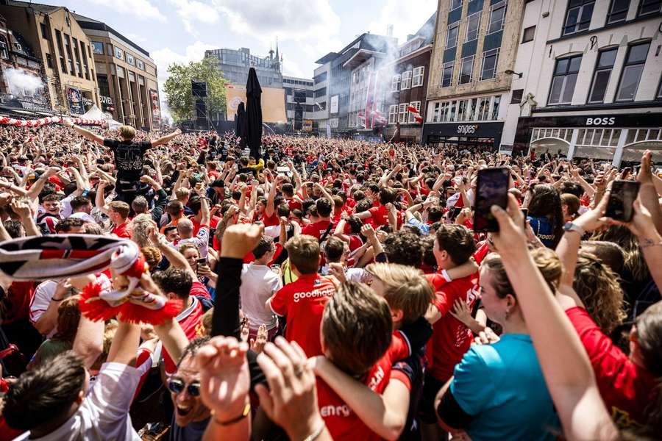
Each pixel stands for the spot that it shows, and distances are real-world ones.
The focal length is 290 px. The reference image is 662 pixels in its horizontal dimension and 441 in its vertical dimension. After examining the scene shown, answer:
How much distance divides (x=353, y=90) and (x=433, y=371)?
53569mm

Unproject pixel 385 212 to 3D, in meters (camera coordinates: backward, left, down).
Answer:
(-5.23, -0.97, -0.14)

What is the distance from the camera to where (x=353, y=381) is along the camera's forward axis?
4.01 ft

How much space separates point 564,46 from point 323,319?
24629 mm

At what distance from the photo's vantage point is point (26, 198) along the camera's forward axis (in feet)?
10.8

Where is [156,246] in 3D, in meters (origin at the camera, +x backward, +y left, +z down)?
(-3.05, 1.82, 0.27)

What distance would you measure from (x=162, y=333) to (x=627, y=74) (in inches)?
910

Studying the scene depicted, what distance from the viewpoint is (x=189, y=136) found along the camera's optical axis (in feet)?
103

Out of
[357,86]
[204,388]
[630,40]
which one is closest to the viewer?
[204,388]

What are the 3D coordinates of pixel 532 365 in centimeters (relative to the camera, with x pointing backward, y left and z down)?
(-127, -87, 63)

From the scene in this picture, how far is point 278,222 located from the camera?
5.27 m

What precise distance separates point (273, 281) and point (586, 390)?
2559 mm

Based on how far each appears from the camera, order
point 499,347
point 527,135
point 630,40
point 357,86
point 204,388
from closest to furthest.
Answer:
point 204,388
point 499,347
point 630,40
point 527,135
point 357,86

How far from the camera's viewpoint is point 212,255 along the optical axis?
4.14 metres

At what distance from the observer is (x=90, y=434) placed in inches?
56.0

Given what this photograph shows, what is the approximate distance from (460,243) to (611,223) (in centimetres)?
96

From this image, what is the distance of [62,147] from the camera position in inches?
573

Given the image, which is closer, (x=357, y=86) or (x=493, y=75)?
(x=493, y=75)

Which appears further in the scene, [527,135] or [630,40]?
[527,135]

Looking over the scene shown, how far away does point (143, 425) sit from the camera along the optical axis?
2760mm

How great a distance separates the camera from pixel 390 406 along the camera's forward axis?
125 cm

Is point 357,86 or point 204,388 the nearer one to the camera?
point 204,388

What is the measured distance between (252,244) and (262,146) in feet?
71.9
